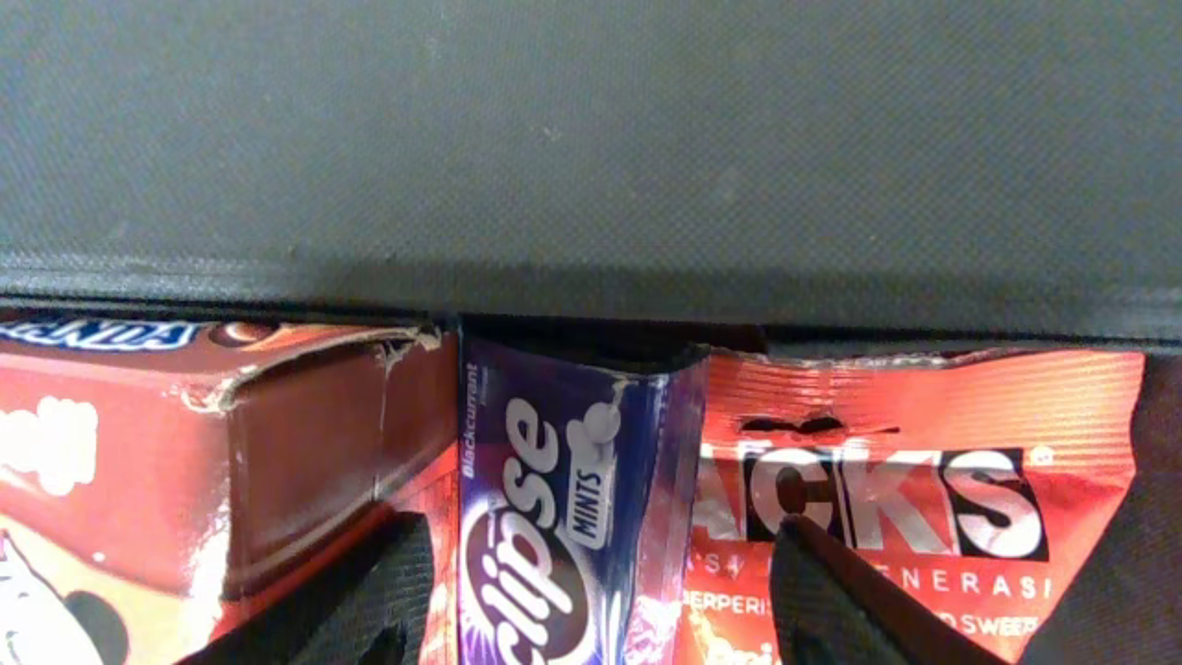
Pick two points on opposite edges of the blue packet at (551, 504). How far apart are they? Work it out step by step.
Actual size ≈ 3.7 cm
Endpoints: (459, 500), (690, 511)
Size in the image = √((690 − 459)² + (511 − 500)²) = 231 px
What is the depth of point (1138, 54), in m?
0.07
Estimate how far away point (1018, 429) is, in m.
0.11
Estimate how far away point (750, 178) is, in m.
0.07
